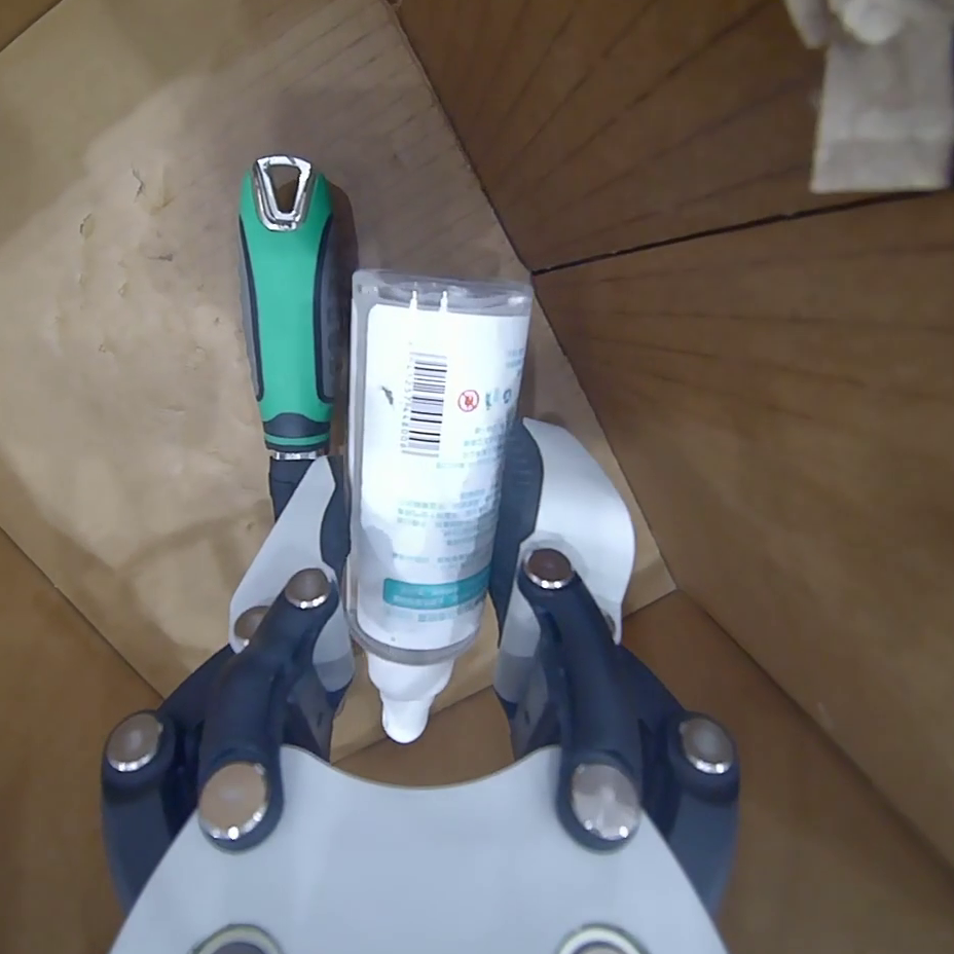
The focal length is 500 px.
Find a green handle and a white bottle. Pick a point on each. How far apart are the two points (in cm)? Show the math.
Green handle: pixel (287, 279), depth: about 14.5 cm
White bottle: pixel (438, 354), depth: about 10.8 cm
Gap in the image plane: about 5.3 cm
Depth gap = 14.5 - 10.8 = 3.7 cm
Distance = sqrt(gap in the image plane^2 + depth gap^2) = sqrt(5.3^2 + 3.7^2) = 6.5 cm
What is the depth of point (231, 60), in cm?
15.2
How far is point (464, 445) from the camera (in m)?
0.105
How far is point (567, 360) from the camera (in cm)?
18.7
